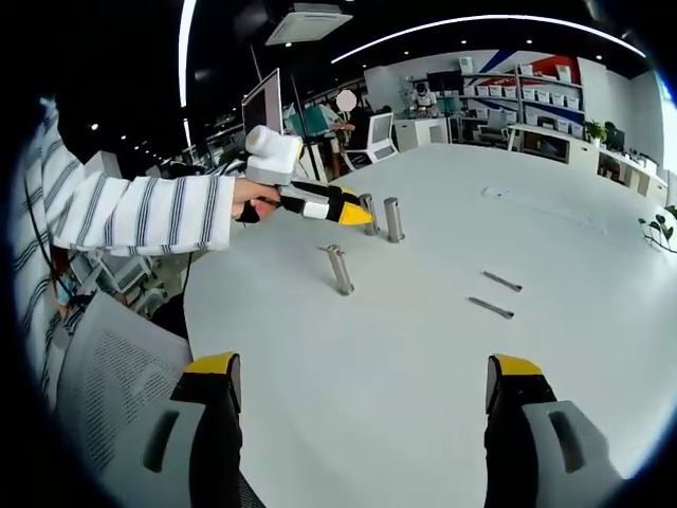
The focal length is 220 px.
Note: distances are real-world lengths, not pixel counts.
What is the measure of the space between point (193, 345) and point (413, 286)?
0.302 metres

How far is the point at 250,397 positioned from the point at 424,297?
206 millimetres

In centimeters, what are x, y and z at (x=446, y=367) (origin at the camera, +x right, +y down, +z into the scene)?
(7.9, 9.0, 15.9)

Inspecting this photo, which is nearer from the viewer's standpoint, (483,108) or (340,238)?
(340,238)

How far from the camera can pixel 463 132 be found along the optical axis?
3870 mm

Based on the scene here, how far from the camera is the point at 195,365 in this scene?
0.259 feet

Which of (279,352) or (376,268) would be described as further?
(376,268)

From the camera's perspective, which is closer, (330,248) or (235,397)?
(235,397)

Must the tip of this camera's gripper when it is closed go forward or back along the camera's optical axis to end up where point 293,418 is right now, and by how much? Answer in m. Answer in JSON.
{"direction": "forward", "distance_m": 0.024}

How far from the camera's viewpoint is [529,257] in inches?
8.99

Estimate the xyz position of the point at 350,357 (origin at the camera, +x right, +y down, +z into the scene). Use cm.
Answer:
(-0.1, 8.9, 19.2)

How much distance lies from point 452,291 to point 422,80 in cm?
567.7

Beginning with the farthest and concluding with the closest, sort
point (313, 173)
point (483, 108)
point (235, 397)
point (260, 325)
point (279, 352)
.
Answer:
point (483, 108), point (313, 173), point (260, 325), point (279, 352), point (235, 397)

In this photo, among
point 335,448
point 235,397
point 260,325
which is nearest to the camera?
point 235,397

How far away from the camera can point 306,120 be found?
5.270ft

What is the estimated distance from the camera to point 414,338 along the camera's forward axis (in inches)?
7.59

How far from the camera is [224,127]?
370.6cm

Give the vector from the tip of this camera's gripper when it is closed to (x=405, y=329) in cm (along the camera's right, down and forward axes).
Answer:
(4.7, 0.5, 7.8)

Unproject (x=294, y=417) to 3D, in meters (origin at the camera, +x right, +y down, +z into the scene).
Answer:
(-0.048, 0.132, 0.150)

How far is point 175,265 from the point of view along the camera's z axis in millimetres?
2342

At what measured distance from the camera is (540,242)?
244 millimetres

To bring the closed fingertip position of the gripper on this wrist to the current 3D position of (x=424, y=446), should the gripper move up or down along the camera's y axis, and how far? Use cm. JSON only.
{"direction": "down", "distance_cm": 7.0}

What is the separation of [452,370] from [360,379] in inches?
3.06

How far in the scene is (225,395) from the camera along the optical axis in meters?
0.066

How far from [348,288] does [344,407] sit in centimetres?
13.5

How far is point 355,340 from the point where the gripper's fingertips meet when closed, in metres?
0.082

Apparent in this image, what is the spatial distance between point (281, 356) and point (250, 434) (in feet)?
0.297
